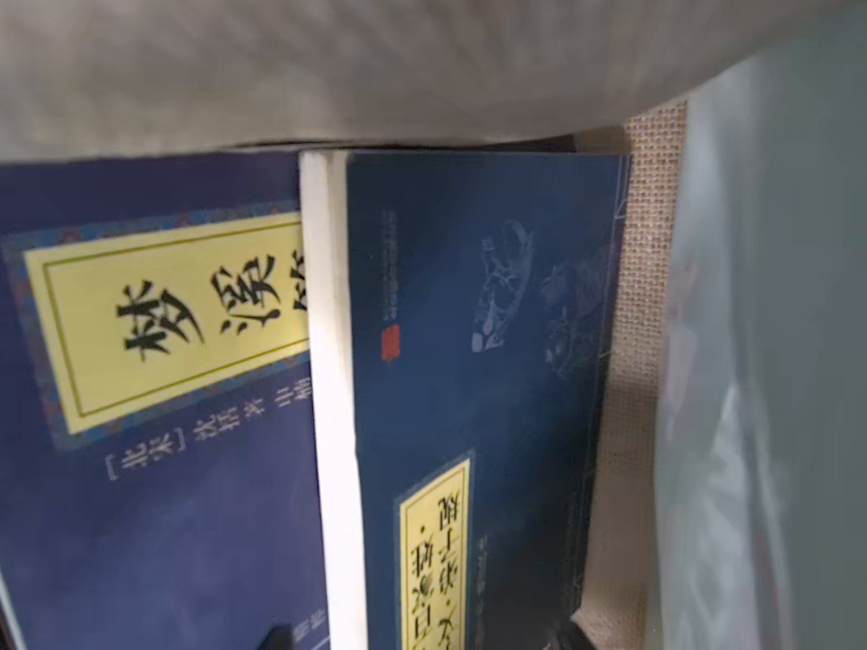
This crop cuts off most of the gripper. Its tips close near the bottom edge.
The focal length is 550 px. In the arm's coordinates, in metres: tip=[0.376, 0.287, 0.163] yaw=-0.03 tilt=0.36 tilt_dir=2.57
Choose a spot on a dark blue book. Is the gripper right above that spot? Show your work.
Dark blue book: pixel (476, 419)
Spot straight below the gripper: (481, 456)
Offset right in the picture ≈ -0.002 m
Offset up in the picture ≈ 0.010 m
Picture right, in the arm's axes = (cos(yaw), sin(yaw)) = (cos(-0.03), sin(-0.03)) = (1.000, -0.030)
Picture up, in the arm's axes = (-sin(yaw), cos(yaw)) = (0.030, 1.000)
Move = offset right × picture right + offset up × picture up = -0.002 × (1.000, -0.030) + 0.010 × (0.030, 1.000) = (-0.002, 0.010) m
Goal = tip + move = (0.376, 0.287) + (-0.002, 0.010) = (0.374, 0.297) m
Distance to move = √((-0.002)² + 0.010²) = 0.010 m
Lined up (within 0.02 m)? 0.010 < 0.02, so yes
